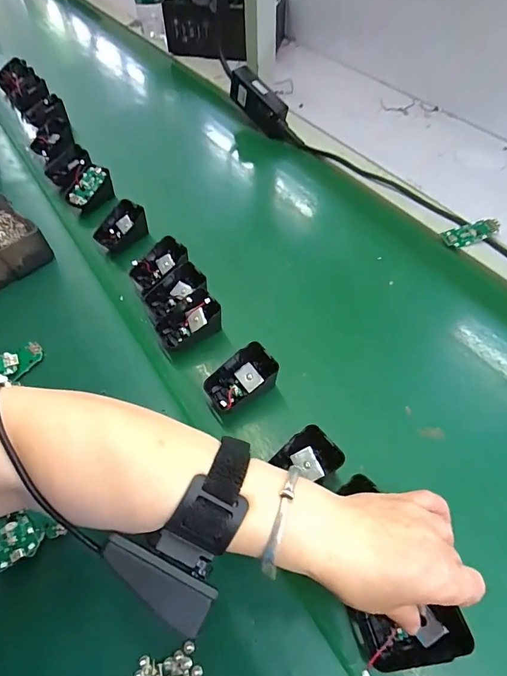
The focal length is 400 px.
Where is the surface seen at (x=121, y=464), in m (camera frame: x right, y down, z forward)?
(-0.070, 0.068, 0.212)

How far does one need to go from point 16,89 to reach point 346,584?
0.986 meters

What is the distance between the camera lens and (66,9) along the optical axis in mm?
1296

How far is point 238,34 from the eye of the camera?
893 mm

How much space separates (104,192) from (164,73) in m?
0.668

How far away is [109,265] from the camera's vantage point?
1.785 feet

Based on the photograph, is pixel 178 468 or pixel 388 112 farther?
pixel 388 112

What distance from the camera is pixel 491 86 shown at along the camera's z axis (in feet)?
3.094

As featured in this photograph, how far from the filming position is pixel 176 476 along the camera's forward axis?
0.707ft

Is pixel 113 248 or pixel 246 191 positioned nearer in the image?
pixel 113 248

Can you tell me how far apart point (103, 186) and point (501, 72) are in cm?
89.7

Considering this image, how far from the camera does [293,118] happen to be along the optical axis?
726 millimetres

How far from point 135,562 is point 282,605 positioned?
131 mm

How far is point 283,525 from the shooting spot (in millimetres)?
218

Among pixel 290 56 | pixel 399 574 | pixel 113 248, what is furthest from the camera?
pixel 290 56

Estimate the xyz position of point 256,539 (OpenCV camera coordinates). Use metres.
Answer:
(0.002, 0.111, 0.215)

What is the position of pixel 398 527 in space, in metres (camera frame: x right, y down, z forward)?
(0.088, 0.114, 0.234)

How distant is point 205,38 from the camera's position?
949mm

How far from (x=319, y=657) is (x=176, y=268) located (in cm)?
39.0

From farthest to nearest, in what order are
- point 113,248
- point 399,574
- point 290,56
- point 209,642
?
point 290,56 > point 113,248 > point 209,642 > point 399,574

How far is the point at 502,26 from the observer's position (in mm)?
833

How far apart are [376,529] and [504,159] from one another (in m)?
0.649

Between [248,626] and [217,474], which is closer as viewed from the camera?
[217,474]
